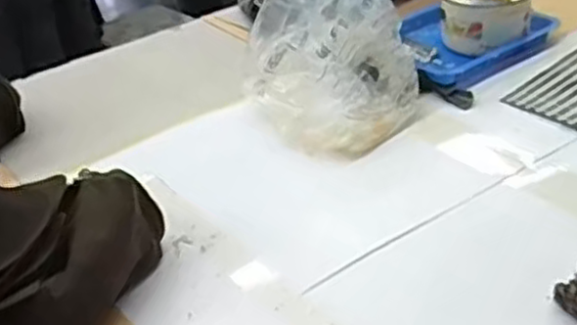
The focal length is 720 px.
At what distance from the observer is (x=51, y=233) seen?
0.701 metres

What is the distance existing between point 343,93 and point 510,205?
0.272 meters

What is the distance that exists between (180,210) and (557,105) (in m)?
0.523

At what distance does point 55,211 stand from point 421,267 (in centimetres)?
36.8

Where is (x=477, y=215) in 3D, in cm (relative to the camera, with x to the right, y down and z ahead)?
(20.7, 5.8, 77.1)

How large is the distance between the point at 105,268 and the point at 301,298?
0.624 ft

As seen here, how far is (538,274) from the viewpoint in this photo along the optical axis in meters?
0.675

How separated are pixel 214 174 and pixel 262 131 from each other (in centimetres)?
8.5

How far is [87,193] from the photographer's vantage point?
2.525 ft

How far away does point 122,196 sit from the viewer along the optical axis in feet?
2.422

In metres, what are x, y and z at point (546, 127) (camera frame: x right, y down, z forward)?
(0.335, -0.045, 0.918)

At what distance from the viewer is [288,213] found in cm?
88.4

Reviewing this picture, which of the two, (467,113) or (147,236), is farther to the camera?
(467,113)

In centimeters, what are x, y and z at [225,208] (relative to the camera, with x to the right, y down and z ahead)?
(-7.8, 5.8, 89.4)

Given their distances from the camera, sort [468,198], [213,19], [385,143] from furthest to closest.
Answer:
[213,19] → [385,143] → [468,198]

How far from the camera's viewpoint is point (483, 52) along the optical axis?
107.9 cm

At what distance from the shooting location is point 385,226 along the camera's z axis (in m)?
0.843

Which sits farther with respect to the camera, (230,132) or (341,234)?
(230,132)

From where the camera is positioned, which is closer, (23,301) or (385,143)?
(23,301)

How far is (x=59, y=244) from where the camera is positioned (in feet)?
2.275

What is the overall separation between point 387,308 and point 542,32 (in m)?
0.658

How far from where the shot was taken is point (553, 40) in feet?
3.697

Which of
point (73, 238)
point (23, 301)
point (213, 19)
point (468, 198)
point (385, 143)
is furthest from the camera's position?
point (213, 19)
